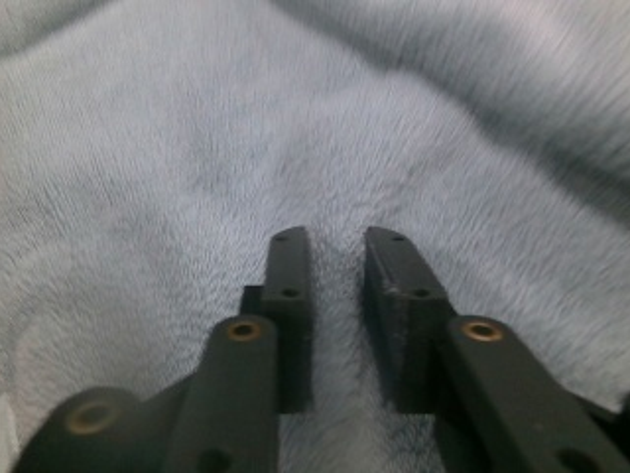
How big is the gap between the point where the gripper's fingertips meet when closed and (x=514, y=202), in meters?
0.05

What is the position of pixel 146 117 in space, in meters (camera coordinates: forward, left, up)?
(0.164, 0.066, 0.046)

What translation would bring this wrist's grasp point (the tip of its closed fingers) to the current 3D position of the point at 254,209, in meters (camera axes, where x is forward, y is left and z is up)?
(0.018, 0.023, 0.015)

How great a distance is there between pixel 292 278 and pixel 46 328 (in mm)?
76

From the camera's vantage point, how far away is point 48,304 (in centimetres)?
11.6

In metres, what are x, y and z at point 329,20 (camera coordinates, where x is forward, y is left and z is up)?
(0.167, -0.006, 0.084)

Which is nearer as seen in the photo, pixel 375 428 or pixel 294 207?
pixel 375 428

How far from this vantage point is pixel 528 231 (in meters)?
0.11

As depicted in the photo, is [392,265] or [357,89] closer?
[392,265]

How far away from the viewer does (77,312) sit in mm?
113

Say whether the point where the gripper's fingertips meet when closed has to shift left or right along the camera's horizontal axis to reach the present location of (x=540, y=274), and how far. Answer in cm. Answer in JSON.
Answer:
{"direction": "right", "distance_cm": 4.9}

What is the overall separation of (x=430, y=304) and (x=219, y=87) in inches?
5.08

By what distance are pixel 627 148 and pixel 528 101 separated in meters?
0.03

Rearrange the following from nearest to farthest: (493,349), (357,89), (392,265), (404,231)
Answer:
1. (493,349)
2. (392,265)
3. (404,231)
4. (357,89)

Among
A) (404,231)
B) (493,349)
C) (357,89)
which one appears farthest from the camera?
(357,89)

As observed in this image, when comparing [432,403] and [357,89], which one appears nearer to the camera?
[432,403]

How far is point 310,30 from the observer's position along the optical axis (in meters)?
0.17

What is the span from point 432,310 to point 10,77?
0.656ft

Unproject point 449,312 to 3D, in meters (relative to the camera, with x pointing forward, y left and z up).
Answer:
(0.077, -0.024, -0.014)

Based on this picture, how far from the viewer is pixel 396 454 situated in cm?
8.8

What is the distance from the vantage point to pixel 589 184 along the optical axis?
0.374 ft

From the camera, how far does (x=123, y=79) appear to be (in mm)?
174

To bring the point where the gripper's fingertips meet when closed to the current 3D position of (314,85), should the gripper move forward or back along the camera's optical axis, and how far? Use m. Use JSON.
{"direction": "forward", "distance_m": 0.050}

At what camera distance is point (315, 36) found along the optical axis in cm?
17.1

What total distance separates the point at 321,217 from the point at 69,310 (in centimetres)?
7.4

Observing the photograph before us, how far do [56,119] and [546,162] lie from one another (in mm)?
176

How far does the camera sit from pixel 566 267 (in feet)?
0.34
